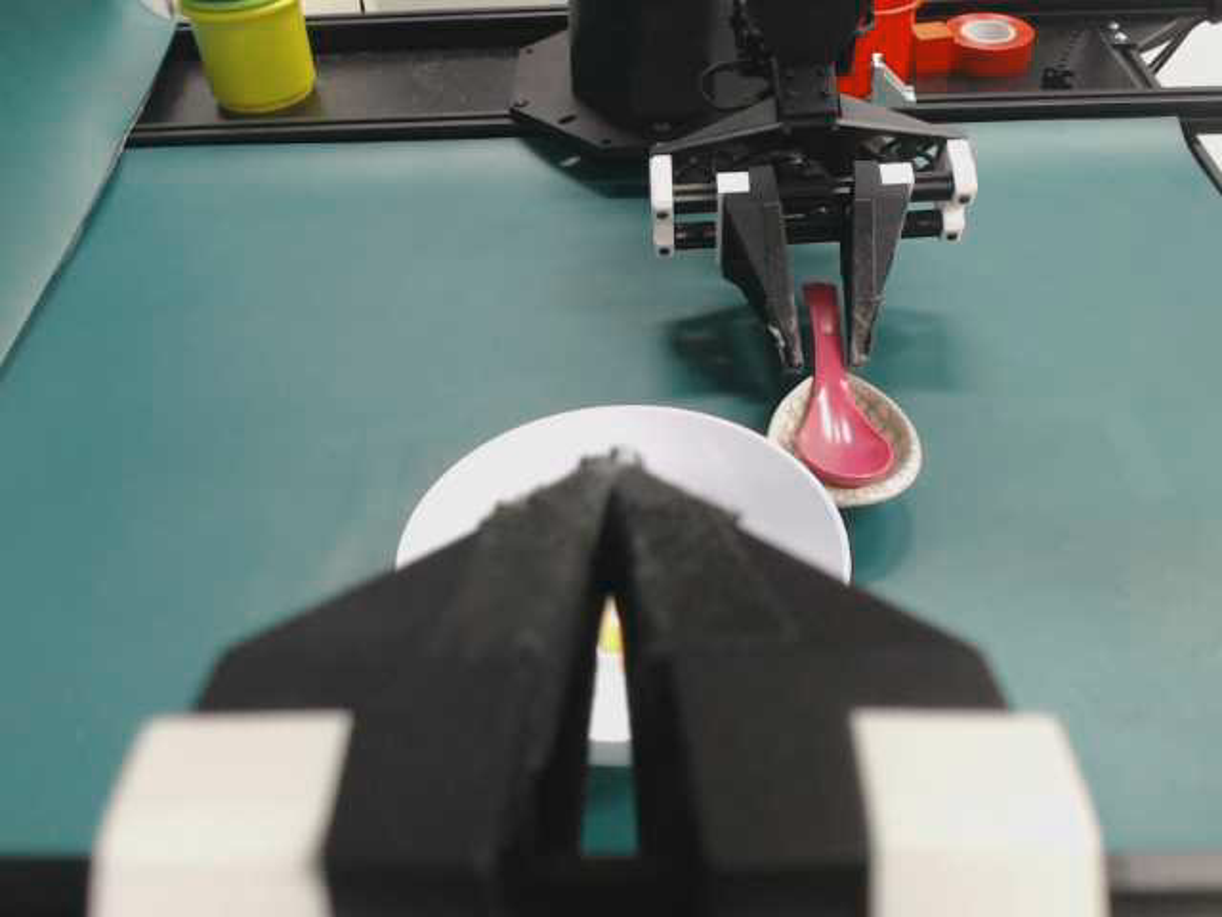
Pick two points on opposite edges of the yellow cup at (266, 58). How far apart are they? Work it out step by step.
Physical span ≈ 7.2 cm
Edges: (201, 58), (314, 58)
Span in pixels = 314 − 201 = 113 px
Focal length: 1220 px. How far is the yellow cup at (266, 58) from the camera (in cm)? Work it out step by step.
Distance = focal length × physical span / span in pixels = 1220 × 7.2 / 113 = 77.7 cm
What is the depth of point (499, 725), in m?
0.062
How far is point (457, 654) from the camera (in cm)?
7.0
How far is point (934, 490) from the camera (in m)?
0.503
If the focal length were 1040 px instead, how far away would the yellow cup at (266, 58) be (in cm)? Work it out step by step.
Distance = focal length × physical span / span in pixels = 1040 × 7.2 / 113 = 66.3 cm
